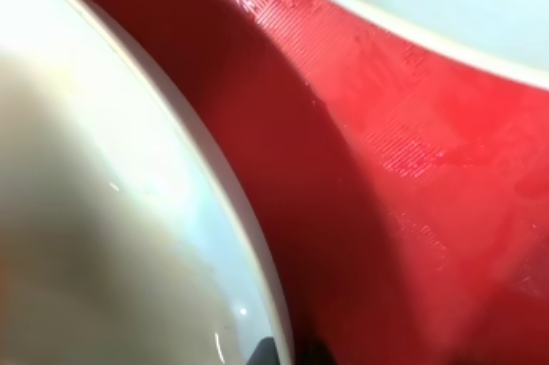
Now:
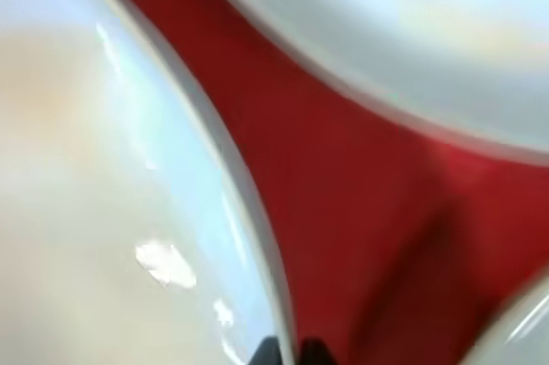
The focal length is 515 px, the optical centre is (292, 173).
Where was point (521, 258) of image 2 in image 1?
out of view
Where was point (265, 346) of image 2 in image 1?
on the gripper
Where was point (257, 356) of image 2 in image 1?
on the gripper
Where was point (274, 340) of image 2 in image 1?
on the gripper
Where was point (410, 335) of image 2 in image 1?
out of view
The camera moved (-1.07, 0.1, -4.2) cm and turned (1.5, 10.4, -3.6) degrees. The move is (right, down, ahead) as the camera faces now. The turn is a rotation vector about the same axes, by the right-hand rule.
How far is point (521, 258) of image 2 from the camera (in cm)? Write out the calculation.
In image 1: out of view, so can't triangulate
Estimated depth ≈ 12.0 cm
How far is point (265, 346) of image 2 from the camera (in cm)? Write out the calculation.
In image 1: it moves with the camera, so can't triangulate
Estimated depth ≈ 8.6 cm
